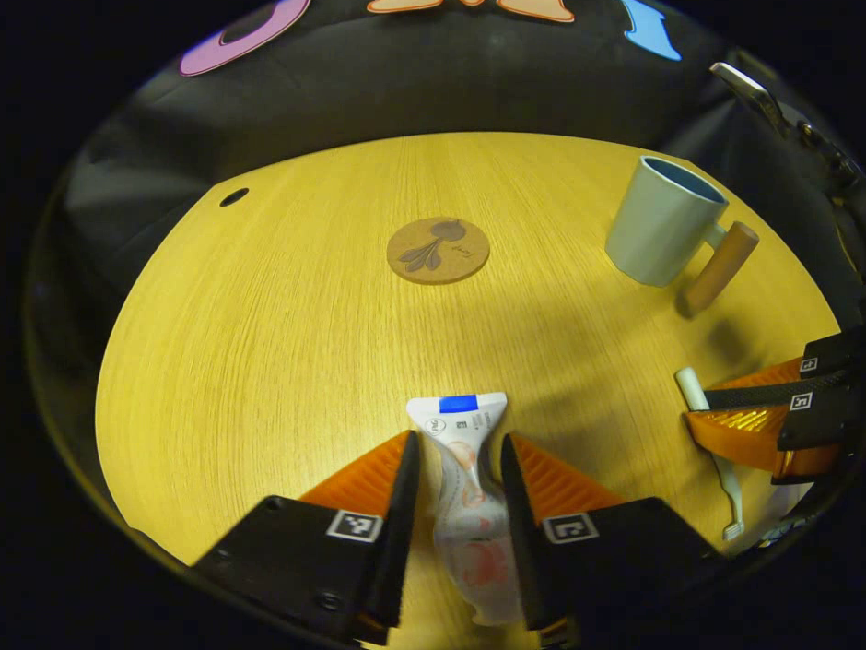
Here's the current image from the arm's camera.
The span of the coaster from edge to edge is 86mm.
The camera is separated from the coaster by 234mm.
